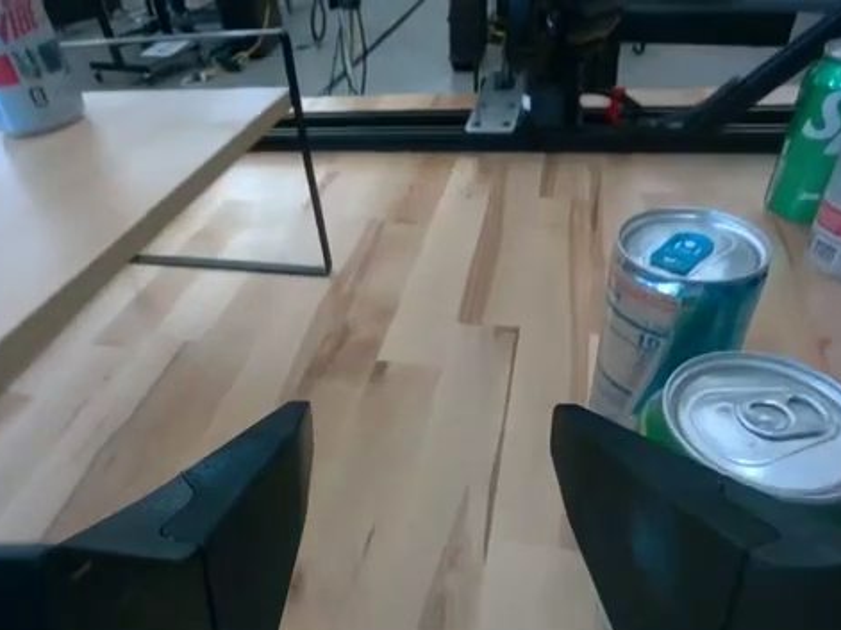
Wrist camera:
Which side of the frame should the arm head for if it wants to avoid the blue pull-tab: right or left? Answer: left
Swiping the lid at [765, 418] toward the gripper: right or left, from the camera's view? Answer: left
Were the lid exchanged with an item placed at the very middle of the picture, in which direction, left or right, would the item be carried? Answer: right
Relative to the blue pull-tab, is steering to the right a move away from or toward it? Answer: toward
